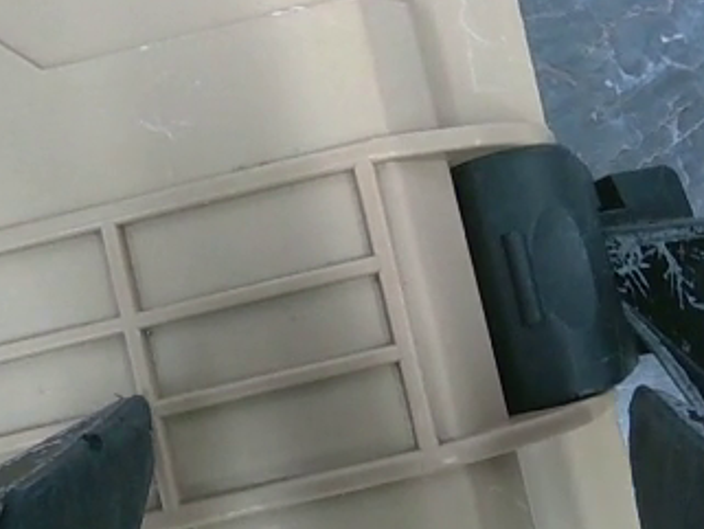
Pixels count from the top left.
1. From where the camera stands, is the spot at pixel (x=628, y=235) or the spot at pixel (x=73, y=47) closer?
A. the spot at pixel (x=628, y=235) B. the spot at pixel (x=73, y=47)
B. the spot at pixel (x=73, y=47)
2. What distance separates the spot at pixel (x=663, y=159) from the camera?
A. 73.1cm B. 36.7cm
B. 36.7cm
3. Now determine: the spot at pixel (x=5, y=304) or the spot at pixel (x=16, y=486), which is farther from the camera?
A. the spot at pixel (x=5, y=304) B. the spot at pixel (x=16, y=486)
A. the spot at pixel (x=5, y=304)
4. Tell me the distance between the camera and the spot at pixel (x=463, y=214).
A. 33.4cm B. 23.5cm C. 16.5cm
C. 16.5cm
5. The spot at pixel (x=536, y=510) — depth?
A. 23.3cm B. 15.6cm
B. 15.6cm
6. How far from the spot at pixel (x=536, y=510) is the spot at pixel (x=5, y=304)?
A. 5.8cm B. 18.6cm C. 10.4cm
C. 10.4cm
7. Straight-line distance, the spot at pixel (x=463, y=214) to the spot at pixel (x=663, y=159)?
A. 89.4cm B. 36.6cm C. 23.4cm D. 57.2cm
C. 23.4cm
